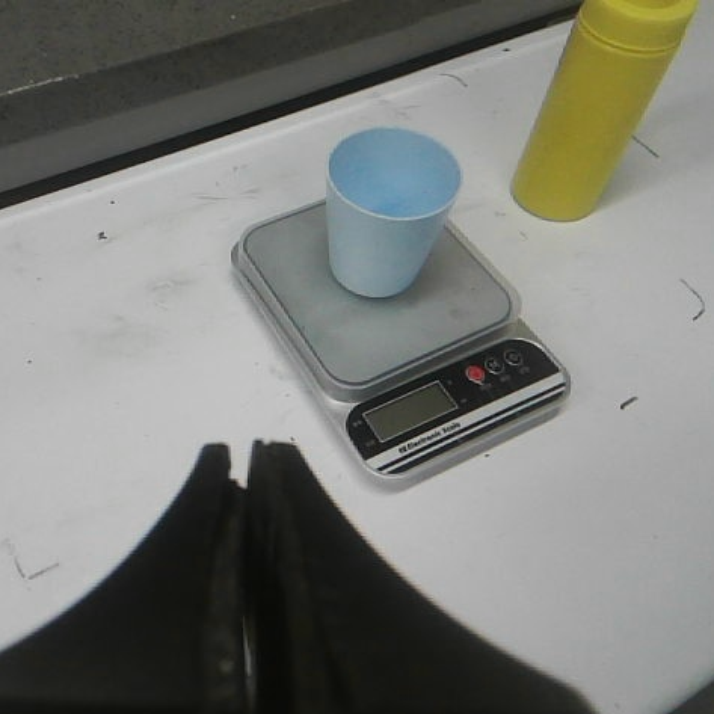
After swapping the positions of the bottle at (622, 44) and the cup at (391, 177) in an editor, which side of the bottle at (622, 44) is the cup at (391, 177) on, right or left?
right

From this camera angle, which side of the cup at (391, 177) should you search to find the bottle at (622, 44): left or right?
right

